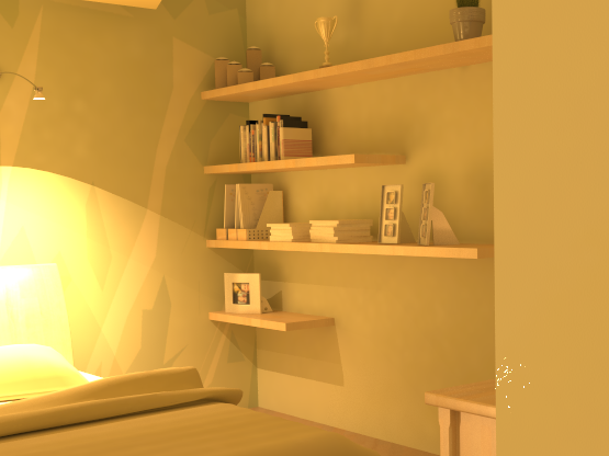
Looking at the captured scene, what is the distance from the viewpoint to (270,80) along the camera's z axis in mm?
4846

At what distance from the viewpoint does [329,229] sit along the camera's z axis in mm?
4537

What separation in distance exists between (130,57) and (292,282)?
1.43 meters

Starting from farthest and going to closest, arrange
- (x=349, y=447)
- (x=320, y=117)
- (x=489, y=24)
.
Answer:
1. (x=320, y=117)
2. (x=489, y=24)
3. (x=349, y=447)

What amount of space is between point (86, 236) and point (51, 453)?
2177 millimetres

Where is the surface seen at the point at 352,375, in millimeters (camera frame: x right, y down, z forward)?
(243, 744, 4876)

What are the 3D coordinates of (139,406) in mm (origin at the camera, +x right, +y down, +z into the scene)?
(-579, 631, 3478)

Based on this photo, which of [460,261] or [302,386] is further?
[302,386]

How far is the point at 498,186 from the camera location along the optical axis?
132 cm

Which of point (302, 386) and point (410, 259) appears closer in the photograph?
point (410, 259)

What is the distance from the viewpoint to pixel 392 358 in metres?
4.62

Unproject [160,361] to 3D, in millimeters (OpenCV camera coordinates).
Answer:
(-763, 714, 5260)

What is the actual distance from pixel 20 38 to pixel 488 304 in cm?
256

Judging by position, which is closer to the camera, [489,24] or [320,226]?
[489,24]

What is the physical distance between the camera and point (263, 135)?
16.4 feet

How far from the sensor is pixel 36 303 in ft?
15.6

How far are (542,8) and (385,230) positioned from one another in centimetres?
313

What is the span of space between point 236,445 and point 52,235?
90.3 inches

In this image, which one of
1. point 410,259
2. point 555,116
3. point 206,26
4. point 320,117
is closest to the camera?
point 555,116

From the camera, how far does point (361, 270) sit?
4.79 meters

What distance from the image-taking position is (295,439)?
3.02 meters

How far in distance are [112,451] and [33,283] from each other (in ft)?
6.48

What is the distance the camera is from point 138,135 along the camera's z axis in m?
5.19
